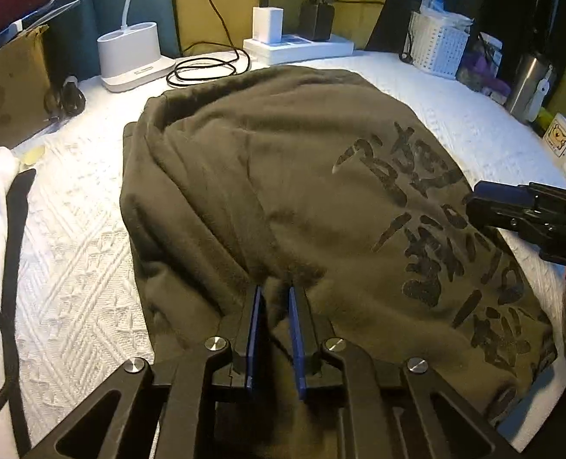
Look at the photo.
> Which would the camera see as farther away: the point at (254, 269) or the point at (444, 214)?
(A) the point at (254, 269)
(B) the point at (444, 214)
(B) the point at (444, 214)
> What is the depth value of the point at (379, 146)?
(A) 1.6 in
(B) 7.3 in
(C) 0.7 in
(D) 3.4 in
(B) 7.3 in
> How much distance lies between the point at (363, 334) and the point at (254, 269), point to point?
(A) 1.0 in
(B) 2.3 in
(B) 2.3 in
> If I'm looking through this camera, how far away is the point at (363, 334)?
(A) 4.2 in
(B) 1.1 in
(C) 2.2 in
(A) 4.2 in
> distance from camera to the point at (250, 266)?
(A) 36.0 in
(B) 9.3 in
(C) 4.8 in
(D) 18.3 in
(C) 4.8 in
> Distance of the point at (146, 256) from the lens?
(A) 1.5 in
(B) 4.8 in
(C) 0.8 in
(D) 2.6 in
(B) 4.8 in
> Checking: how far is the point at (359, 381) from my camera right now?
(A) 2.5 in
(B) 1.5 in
(A) 2.5 in
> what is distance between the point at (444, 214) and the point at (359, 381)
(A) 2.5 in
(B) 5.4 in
(B) 5.4 in
